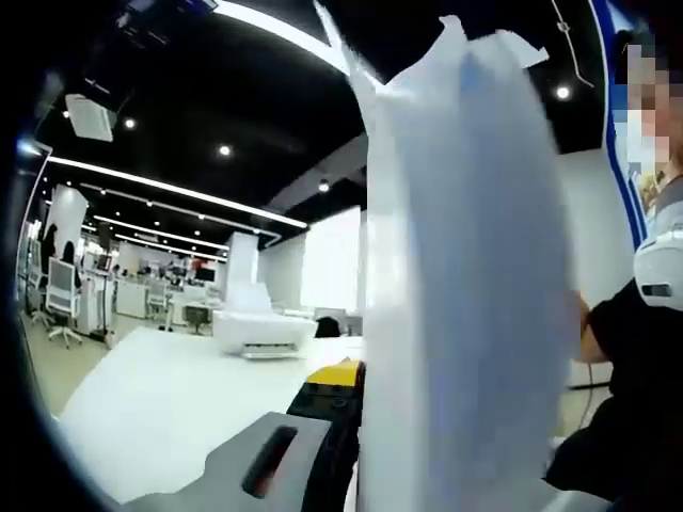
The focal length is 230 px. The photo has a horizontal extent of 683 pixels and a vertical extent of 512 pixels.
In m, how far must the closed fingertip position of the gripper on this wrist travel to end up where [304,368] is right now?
0.666

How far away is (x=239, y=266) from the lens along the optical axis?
17.494 feet

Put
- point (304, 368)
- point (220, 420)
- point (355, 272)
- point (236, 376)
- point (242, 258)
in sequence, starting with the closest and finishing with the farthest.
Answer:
point (220, 420)
point (236, 376)
point (304, 368)
point (355, 272)
point (242, 258)

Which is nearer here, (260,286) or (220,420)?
(220,420)

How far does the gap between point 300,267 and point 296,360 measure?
184.18 inches

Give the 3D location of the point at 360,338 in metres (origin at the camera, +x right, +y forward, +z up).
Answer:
(-0.003, 1.432, -0.541)

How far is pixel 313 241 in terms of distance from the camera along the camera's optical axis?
5.138m

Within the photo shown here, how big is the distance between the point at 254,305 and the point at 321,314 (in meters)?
1.942

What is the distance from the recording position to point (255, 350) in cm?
74.1

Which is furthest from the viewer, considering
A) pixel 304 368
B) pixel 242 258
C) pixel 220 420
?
pixel 242 258

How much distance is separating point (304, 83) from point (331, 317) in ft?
8.773

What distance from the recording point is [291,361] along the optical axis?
739 mm

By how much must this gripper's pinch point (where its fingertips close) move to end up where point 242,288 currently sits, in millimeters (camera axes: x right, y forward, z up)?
(-587, 889, -106)

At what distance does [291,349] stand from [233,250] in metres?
5.373

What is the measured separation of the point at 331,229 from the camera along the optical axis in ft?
15.352

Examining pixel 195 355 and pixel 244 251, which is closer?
pixel 195 355

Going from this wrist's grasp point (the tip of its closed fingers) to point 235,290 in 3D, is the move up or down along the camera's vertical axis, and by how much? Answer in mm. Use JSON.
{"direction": "down", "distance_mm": 114}

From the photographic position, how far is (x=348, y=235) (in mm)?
4255

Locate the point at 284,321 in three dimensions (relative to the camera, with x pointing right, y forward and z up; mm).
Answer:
(-303, 838, -256)

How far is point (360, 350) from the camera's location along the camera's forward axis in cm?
104.6

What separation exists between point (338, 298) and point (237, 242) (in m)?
3.346

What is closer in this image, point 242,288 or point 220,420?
point 220,420

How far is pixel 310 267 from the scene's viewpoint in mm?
5021

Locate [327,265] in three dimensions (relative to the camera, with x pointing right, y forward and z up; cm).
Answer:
(-68.3, 457.9, -16.0)

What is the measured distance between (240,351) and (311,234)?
15.371 feet

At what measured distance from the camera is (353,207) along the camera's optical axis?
4.299 m
